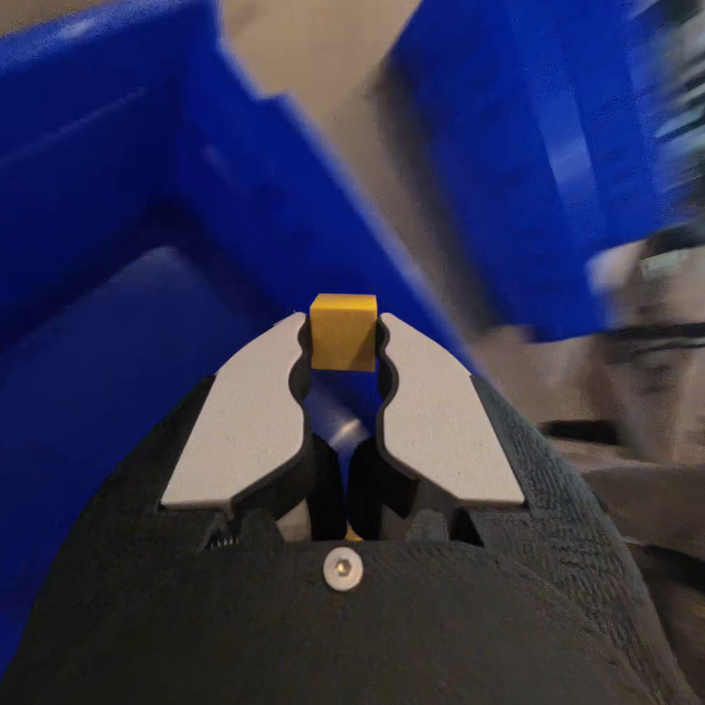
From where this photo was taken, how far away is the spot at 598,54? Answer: 31.0 centimetres
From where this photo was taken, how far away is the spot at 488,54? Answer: 20.8 centimetres
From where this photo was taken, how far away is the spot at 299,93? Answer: 21.8 centimetres
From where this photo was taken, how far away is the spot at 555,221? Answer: 24.1 centimetres
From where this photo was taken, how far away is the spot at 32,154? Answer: 9.1 centimetres
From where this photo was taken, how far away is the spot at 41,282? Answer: 14.7 centimetres
